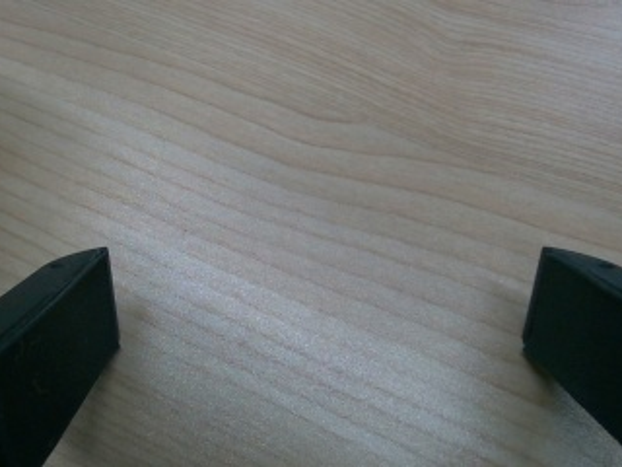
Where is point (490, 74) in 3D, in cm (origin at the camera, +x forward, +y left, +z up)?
(13.8, -5.7, 5.0)

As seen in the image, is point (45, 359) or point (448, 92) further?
point (448, 92)

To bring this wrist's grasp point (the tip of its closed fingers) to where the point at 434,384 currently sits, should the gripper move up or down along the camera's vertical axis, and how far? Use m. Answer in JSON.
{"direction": "down", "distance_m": 0.028}

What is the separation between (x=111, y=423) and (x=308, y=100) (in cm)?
10.2

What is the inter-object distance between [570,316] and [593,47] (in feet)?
0.366

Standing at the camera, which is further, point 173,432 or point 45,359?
point 173,432

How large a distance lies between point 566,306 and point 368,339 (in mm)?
41

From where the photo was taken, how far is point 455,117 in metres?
0.130

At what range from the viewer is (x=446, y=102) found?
0.132 m

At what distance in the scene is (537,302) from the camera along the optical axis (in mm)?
85

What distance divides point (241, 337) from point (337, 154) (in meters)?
0.058

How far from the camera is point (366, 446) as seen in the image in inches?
3.61

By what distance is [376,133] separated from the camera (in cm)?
12.6

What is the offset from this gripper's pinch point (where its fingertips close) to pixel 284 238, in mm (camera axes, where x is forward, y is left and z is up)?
(-2, 8, 5)

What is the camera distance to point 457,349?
0.102m

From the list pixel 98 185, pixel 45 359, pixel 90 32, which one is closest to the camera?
pixel 45 359

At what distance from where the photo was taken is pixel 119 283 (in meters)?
0.104

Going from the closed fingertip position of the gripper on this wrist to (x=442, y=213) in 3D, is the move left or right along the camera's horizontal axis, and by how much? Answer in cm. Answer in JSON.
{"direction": "right", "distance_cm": 3.4}

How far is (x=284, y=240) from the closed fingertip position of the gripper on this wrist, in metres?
0.009

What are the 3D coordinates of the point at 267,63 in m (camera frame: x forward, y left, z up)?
(0.136, 0.014, 0.055)

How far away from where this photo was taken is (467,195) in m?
0.119

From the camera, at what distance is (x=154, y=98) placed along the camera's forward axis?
0.128m

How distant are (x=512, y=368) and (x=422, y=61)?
0.096m

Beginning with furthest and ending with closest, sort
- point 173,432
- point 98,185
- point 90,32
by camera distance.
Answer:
point 90,32, point 98,185, point 173,432

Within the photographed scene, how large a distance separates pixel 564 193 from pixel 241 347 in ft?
0.316

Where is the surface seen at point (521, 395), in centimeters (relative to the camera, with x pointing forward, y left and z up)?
(9.8, -4.7, -3.7)

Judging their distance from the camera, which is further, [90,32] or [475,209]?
[90,32]
